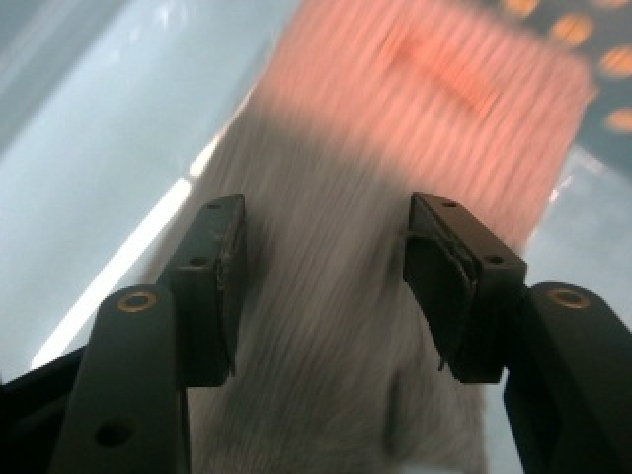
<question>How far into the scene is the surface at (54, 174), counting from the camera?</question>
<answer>The depth is 144mm.</answer>
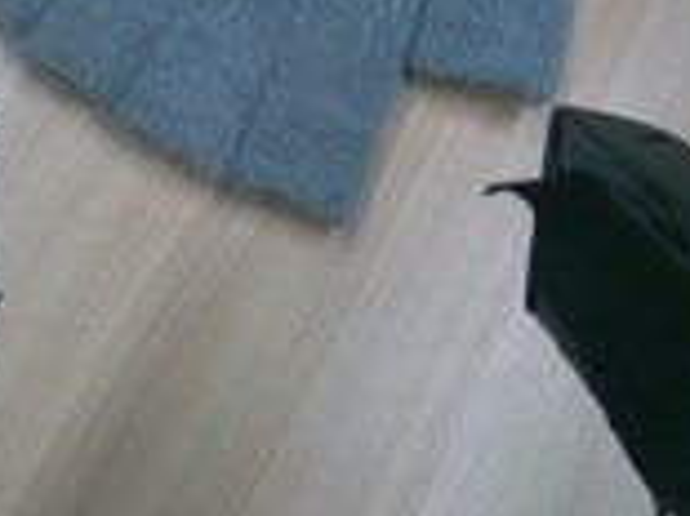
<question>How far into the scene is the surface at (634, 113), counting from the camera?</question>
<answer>The depth is 205mm.</answer>
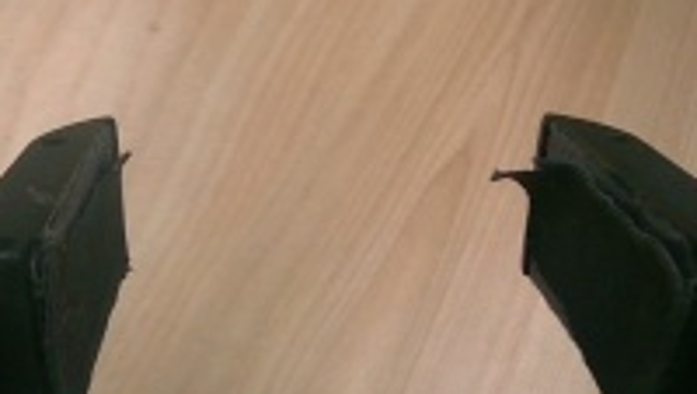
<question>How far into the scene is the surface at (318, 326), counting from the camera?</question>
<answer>The depth is 219mm.</answer>
